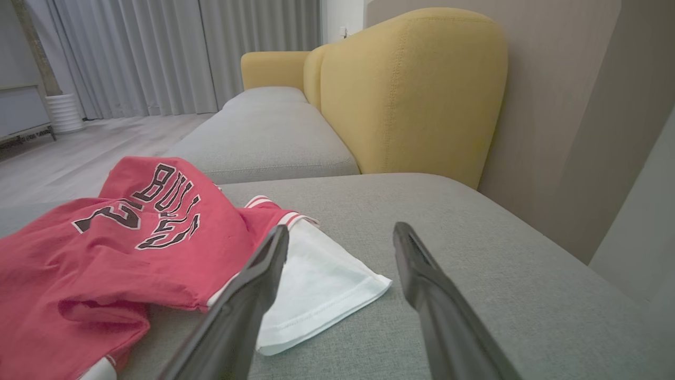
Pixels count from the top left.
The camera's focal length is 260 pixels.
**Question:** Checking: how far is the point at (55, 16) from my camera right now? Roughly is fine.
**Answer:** Roughly 279 centimetres

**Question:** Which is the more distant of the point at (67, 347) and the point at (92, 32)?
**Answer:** The point at (92, 32)

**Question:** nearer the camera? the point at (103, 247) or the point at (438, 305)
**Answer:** The point at (438, 305)

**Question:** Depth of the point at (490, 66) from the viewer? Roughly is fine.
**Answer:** Roughly 59 centimetres

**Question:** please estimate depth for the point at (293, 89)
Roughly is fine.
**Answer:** Roughly 255 centimetres

